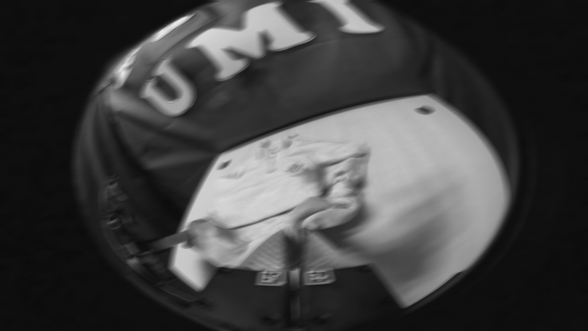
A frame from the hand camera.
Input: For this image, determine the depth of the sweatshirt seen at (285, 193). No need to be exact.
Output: Somewhere near 30 centimetres.
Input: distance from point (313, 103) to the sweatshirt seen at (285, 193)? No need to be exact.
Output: About 37 centimetres.
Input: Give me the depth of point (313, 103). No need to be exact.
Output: It's 47 centimetres away.
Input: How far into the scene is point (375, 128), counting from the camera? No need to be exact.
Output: About 38 centimetres from the camera.
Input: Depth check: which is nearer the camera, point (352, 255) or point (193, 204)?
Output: Point (352, 255) is nearer.
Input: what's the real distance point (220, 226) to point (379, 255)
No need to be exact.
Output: approx 35 centimetres
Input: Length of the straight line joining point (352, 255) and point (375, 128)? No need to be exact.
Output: Roughly 39 centimetres in a straight line.
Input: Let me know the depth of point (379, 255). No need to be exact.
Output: That's 17 centimetres.
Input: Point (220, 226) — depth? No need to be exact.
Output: 31 centimetres, roughly.
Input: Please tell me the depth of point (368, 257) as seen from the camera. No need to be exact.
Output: It's 18 centimetres away.
